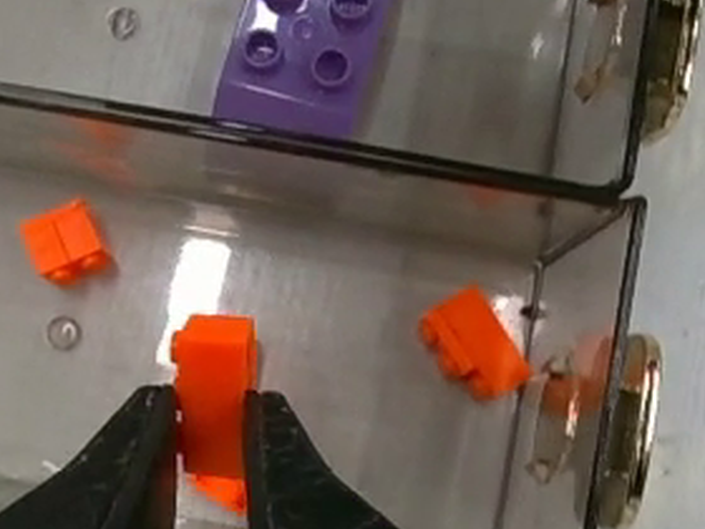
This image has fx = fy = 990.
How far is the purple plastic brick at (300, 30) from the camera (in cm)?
22.0
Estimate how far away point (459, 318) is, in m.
0.215
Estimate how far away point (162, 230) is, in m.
0.238
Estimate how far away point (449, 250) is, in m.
0.233
